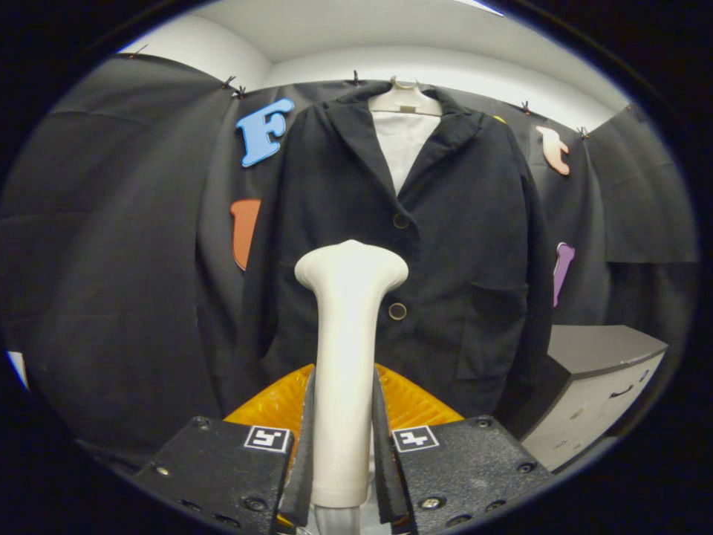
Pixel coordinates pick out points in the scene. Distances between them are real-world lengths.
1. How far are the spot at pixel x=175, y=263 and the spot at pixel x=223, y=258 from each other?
about 0.174 m
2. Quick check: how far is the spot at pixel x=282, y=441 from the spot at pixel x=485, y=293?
about 0.296 m
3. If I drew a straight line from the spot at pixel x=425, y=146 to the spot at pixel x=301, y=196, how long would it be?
about 0.198 m
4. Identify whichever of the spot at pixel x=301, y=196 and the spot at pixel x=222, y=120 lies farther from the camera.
the spot at pixel x=222, y=120
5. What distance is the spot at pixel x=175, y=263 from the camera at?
about 0.591 m
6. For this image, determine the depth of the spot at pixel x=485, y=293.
about 0.279 m
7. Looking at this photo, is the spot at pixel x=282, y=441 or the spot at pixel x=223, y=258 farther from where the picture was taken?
the spot at pixel x=223, y=258
